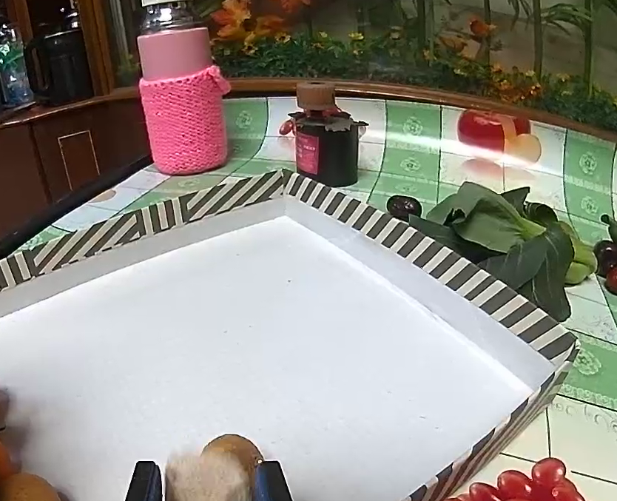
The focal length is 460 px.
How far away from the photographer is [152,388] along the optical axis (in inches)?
7.28

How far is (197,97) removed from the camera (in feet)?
1.34

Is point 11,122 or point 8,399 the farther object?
point 11,122

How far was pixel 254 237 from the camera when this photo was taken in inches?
12.12

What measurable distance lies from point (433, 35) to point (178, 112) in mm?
940

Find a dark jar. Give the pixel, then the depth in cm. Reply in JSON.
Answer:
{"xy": [324, 139], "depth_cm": 39.3}

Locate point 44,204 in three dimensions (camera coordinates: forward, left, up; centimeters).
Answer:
(126.8, 80.7, 18.1)

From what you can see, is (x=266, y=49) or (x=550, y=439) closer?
(x=550, y=439)

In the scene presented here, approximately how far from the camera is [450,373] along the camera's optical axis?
0.665ft

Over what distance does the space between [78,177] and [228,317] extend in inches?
50.37

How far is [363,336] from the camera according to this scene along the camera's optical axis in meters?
0.22

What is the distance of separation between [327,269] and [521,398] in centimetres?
13.5

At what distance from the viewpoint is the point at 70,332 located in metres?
0.22

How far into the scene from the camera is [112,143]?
1302mm

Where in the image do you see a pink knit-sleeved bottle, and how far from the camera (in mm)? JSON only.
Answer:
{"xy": [182, 95], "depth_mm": 401}

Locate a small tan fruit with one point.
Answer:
[230, 448]

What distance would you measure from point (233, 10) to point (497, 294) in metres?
1.15

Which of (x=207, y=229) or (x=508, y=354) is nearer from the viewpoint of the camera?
(x=508, y=354)

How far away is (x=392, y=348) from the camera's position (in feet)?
0.71

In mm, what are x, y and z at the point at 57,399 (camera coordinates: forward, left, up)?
(175, 112, -64)
